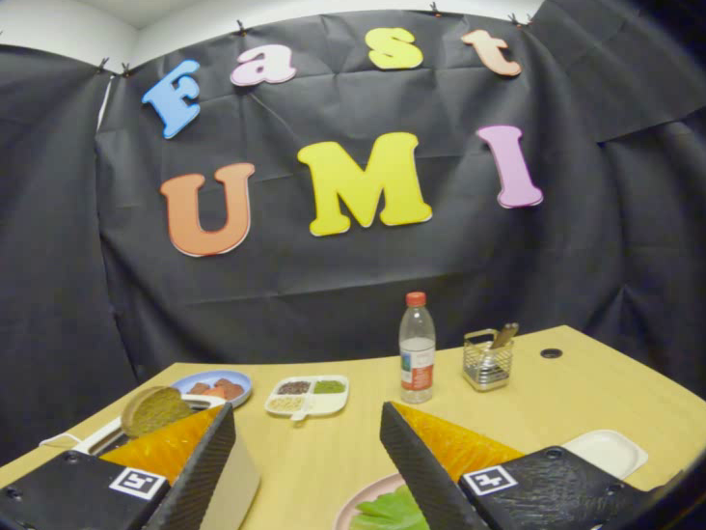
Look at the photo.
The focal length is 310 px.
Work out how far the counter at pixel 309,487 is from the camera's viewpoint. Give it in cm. 29.2 cm
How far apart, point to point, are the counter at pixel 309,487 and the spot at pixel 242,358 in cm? 63.5 cm
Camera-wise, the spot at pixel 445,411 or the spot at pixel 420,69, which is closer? The spot at pixel 445,411
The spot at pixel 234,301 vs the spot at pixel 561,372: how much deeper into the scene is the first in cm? 37.0 cm
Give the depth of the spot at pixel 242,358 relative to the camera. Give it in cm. 86.0 cm
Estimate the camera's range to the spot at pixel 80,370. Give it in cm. 60.7 cm
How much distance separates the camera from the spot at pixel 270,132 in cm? 84.7 cm
